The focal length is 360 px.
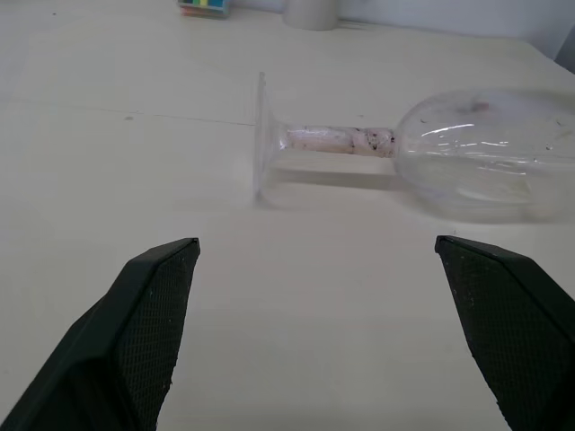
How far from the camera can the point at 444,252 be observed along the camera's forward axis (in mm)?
99

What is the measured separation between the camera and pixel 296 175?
0.254 metres

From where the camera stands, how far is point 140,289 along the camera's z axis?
0.221 feet

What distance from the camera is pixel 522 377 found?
0.225 feet

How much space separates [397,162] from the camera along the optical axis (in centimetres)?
22.1

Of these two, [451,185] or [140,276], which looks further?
[451,185]

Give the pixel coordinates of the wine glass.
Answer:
[422,153]

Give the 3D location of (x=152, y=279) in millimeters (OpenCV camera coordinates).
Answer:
(-26, 13, 70)

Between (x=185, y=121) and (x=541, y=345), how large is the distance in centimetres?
28.2

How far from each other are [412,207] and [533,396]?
0.592ft

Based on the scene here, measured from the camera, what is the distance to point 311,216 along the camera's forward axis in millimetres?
225

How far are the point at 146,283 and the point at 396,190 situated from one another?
21.2cm

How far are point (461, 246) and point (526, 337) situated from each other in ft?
0.095

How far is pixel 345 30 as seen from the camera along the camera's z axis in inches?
22.17

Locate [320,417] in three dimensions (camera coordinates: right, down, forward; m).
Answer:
(0.013, 0.071, 0.123)

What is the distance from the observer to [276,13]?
579mm

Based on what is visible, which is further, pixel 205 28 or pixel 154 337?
pixel 205 28

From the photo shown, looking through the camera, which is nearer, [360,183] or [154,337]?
[154,337]
